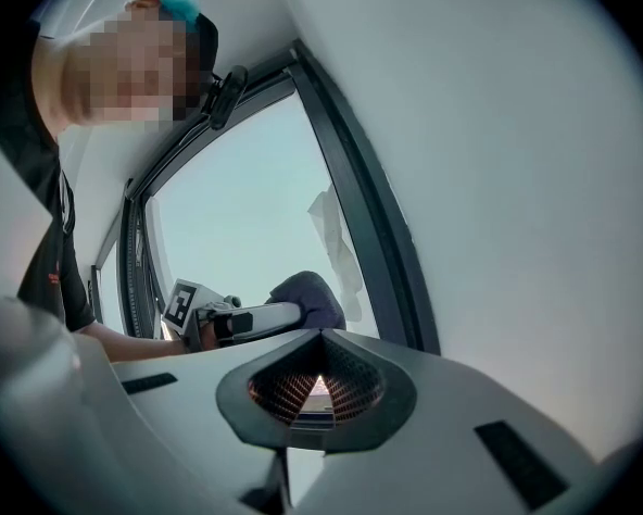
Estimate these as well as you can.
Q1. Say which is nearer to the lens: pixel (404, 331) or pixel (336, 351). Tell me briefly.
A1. Closer: pixel (336, 351)

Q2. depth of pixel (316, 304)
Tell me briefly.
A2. About 173 millimeters from the camera.

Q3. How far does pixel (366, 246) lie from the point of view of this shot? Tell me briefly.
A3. It's 196 millimeters away.

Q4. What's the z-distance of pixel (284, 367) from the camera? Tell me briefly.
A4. It's 71 millimeters away.

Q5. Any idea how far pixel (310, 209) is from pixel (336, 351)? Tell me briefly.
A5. approx 336 millimeters

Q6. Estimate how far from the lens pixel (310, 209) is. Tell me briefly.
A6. Depth: 375 millimeters.

